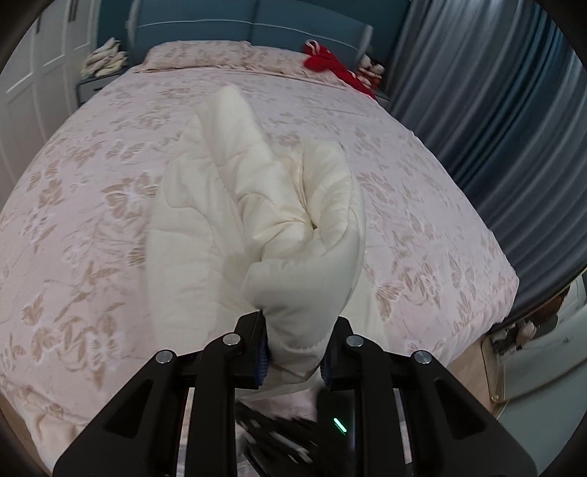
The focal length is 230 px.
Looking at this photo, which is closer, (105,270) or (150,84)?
(105,270)

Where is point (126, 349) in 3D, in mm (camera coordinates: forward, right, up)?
(217, -227, -151)

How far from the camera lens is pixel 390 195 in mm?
590

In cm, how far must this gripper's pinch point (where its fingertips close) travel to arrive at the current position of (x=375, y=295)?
28.9

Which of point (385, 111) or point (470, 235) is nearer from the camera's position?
point (470, 235)

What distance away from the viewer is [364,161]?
2.199 feet

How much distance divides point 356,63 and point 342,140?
4.881 ft

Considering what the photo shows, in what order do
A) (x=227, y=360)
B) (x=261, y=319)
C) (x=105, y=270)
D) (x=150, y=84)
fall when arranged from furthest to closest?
1. (x=150, y=84)
2. (x=105, y=270)
3. (x=261, y=319)
4. (x=227, y=360)

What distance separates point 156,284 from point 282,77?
1381mm

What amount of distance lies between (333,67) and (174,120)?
1.251 metres

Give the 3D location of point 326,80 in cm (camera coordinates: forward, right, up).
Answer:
(124.4, 22.4, 106.3)

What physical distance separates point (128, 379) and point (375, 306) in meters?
0.395

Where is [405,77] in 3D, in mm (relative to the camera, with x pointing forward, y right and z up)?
(1478, 1020, 1465)

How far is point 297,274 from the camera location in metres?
0.076

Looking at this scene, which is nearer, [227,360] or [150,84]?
[227,360]

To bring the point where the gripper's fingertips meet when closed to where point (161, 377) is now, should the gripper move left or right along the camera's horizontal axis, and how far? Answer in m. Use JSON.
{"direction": "left", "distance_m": 0.042}

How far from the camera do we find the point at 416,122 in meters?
1.495

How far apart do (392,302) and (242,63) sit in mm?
1454

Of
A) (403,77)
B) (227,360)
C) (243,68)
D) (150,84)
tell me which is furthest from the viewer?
(403,77)

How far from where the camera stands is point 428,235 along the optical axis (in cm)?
52.8

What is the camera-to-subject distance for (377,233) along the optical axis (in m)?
0.472

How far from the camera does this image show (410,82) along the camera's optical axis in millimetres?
1418

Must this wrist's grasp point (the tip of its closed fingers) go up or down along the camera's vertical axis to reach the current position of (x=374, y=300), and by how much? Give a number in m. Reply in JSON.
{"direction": "down", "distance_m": 0.070}

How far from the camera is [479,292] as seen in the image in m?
0.454

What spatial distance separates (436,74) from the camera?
1155 mm

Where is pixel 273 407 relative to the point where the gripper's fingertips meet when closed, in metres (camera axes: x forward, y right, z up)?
(0.106, -0.025, -0.188)
